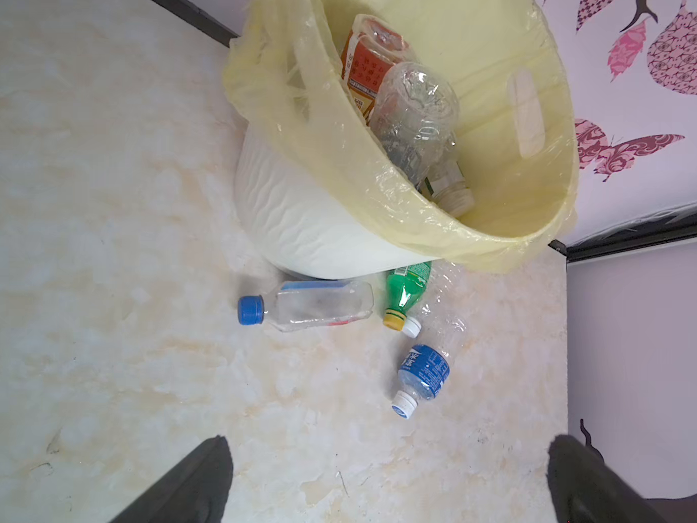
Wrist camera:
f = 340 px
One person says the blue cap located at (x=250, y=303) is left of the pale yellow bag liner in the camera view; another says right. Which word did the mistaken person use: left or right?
Right.
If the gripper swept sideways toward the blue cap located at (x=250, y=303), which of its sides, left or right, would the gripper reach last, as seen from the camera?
Left.
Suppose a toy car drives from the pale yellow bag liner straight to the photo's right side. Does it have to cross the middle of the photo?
No.
